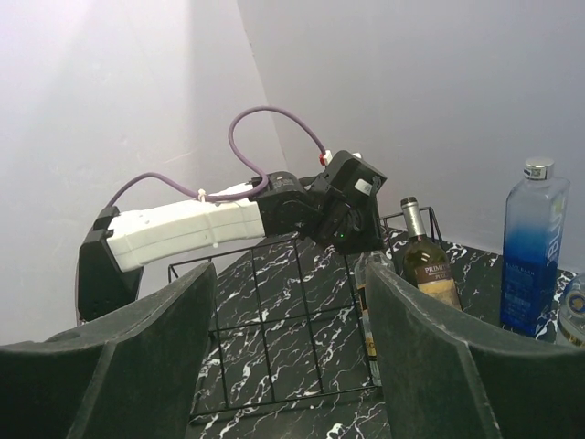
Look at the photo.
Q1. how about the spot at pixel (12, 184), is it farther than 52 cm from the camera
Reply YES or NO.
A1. YES.

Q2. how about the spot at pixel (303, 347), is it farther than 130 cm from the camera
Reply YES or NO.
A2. NO.

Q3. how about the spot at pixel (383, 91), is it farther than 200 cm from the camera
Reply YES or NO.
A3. NO.

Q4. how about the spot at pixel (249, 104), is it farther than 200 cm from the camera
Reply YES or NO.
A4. NO.

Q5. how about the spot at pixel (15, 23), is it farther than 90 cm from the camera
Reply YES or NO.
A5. NO.

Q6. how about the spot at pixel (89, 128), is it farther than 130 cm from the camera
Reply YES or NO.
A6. NO.

